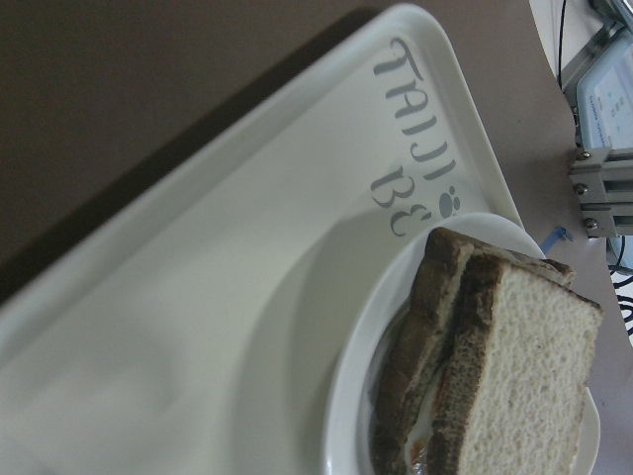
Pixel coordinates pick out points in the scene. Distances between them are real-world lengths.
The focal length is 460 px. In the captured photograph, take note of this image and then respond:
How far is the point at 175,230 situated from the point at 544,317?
0.17 m

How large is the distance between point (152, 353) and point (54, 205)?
0.198 feet

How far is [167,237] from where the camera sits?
0.17m

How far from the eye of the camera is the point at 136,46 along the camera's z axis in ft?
0.52

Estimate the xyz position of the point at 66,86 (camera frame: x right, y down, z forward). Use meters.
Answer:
(-0.080, -0.049, 0.146)

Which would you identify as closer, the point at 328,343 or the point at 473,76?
the point at 328,343

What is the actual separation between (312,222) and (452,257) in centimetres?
6.4

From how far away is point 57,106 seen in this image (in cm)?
14.5

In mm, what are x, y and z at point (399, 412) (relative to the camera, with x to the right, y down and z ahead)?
(38, 79, 212)

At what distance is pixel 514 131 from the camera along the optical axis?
1.007 ft

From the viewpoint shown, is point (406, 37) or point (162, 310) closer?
point (162, 310)

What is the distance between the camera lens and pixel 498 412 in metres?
0.21

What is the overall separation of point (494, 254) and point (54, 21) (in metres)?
0.19

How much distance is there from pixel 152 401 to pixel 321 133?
0.426 ft

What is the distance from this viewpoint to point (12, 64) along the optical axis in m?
0.14

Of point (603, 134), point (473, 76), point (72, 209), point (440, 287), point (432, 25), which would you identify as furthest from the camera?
point (603, 134)

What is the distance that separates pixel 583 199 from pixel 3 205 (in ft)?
1.22

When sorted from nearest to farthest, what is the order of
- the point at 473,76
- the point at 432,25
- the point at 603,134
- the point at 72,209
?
the point at 72,209, the point at 432,25, the point at 473,76, the point at 603,134

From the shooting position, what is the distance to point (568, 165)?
0.35 m

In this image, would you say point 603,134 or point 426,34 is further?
point 603,134

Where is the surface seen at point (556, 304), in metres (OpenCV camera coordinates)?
(0.116, 0.031, 0.224)

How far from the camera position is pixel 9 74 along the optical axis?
0.449 feet

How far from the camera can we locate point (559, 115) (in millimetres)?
342
